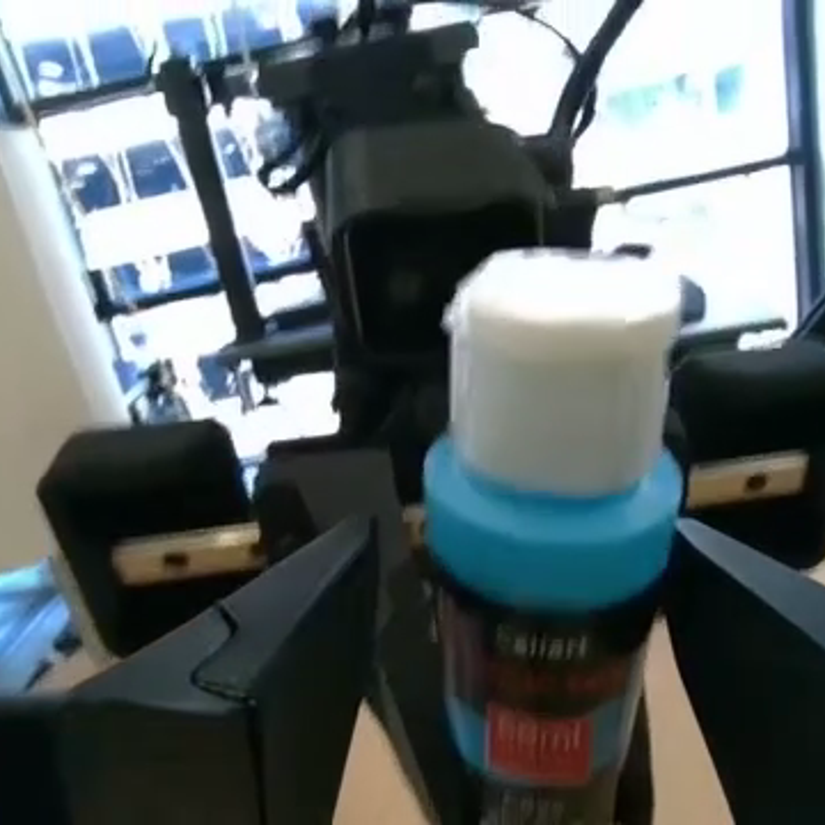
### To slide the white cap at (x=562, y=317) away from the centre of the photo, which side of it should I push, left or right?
Left.

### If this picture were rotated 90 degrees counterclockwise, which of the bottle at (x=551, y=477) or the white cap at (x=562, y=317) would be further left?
The white cap.

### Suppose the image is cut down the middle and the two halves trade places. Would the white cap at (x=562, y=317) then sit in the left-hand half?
Yes.

